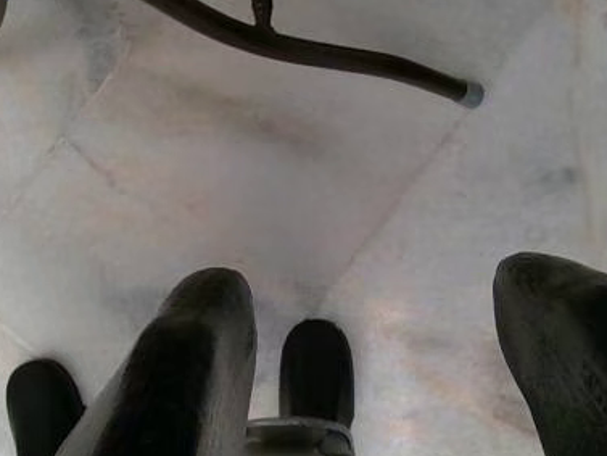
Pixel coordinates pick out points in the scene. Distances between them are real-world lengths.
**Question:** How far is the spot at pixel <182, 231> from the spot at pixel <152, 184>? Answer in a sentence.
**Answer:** distance from the spot at pixel <182, 231> to the spot at pixel <152, 184> is roughly 2.3 inches

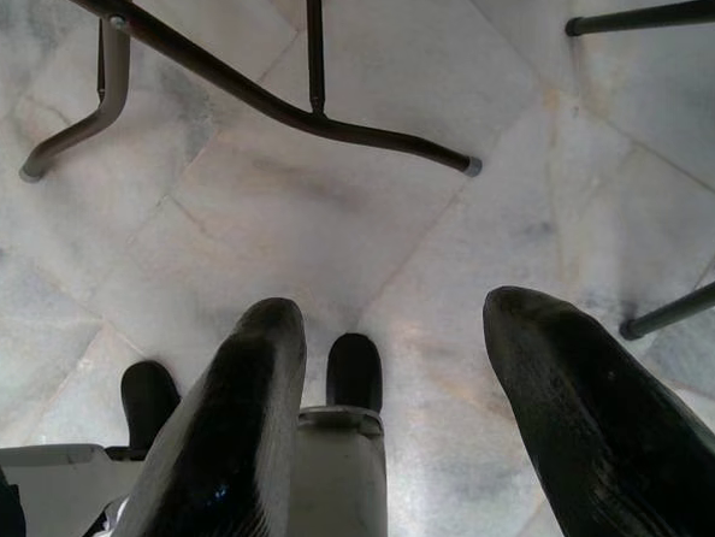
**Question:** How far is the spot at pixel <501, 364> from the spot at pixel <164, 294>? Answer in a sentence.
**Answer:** distance from the spot at pixel <501, 364> to the spot at pixel <164, 294> is roughly 25.3 inches

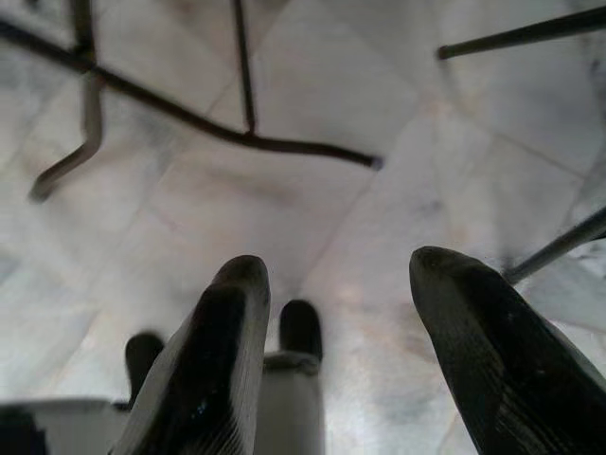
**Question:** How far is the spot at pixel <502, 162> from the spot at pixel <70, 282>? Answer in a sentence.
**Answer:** distance from the spot at pixel <502, 162> to the spot at pixel <70, 282> is roughly 31.7 inches

